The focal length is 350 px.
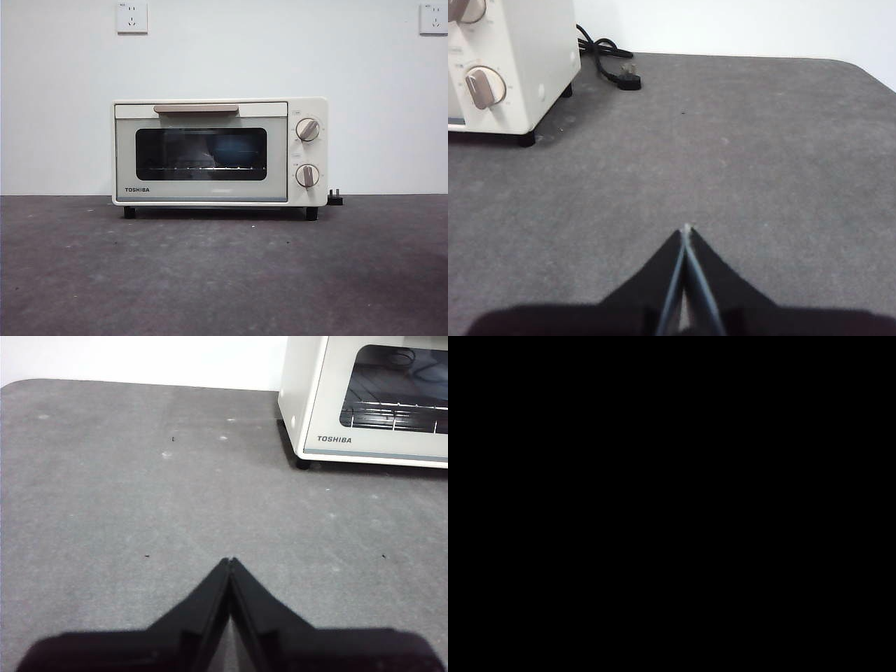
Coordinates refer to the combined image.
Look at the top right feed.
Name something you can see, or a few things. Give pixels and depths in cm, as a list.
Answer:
- black plug [628, 77]: 55.4 cm

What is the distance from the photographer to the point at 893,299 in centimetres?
24.7

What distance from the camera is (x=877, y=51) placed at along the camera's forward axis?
0.710 metres

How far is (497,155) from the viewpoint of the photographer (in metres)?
0.383

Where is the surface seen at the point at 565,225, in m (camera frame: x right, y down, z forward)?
(-0.089, 0.048, 0.300)

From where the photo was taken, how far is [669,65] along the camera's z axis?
66.0 cm

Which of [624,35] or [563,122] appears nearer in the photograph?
[563,122]

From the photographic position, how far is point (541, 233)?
291 mm

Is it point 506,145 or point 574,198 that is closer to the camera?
point 574,198

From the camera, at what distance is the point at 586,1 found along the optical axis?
26.01 inches

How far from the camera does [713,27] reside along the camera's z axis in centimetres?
68.7

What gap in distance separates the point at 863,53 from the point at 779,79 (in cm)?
23.4

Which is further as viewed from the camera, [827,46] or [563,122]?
[827,46]

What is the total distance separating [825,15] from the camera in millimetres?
671

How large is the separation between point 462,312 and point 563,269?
0.213 feet

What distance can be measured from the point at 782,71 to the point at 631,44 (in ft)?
0.984

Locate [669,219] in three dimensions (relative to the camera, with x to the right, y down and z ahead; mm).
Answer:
(-3, 45, 309)

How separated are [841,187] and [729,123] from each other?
0.169 metres
